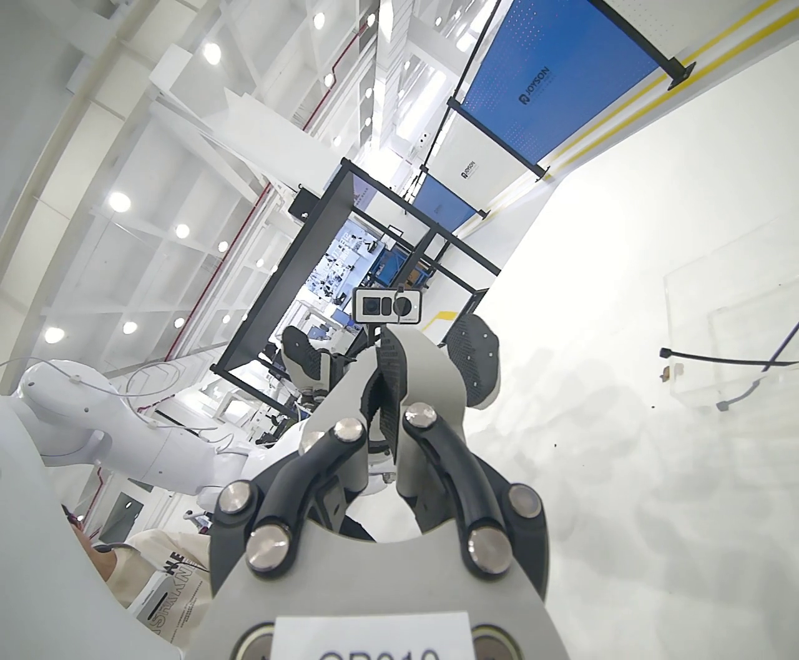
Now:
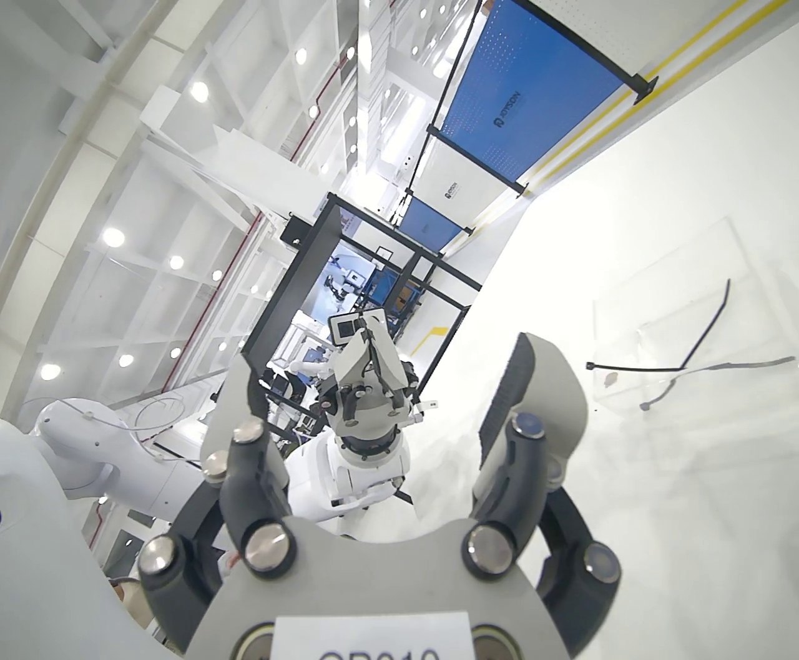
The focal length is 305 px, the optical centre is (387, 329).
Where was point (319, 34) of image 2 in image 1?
[339, 0]
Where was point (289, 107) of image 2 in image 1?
[304, 74]
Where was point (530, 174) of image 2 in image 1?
[552, 157]
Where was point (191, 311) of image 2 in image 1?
[196, 281]
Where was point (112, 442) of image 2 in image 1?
[103, 408]
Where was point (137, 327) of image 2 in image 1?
[142, 295]
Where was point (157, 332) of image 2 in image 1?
[161, 301]
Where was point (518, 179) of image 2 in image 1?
[539, 161]
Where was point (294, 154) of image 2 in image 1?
[306, 123]
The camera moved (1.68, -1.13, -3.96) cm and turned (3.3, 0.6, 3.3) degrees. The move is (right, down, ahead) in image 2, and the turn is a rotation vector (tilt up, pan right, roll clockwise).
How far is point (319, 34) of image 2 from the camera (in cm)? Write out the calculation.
Same point in image 1: (339, 0)
Lens distortion: too large to triangulate
Depth: about 353.0 cm
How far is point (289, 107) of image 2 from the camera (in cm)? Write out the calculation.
Same point in image 1: (304, 74)
Lens distortion: too large to triangulate
Depth: about 385.8 cm
